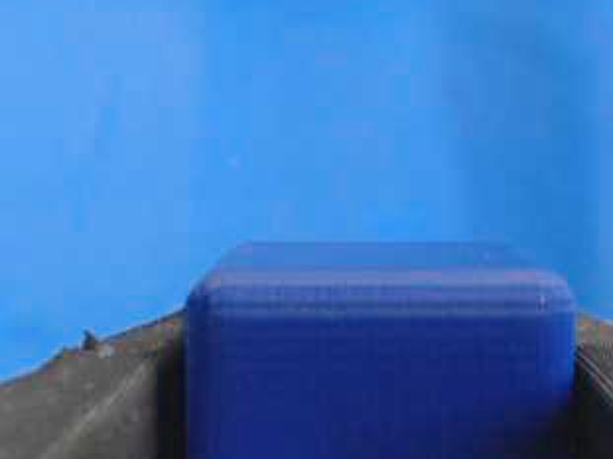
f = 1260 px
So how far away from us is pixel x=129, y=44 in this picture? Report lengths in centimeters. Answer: Pixel x=129, y=44 sits about 53.1 centimeters away.
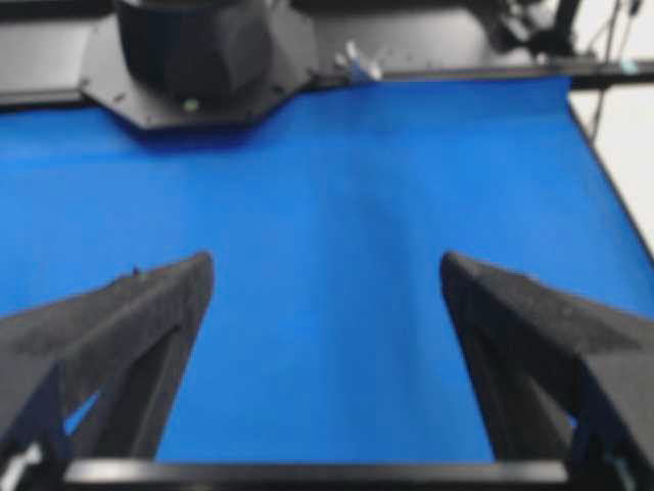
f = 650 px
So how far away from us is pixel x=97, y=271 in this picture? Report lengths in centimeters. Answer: Pixel x=97, y=271 sits about 44.1 centimeters away.
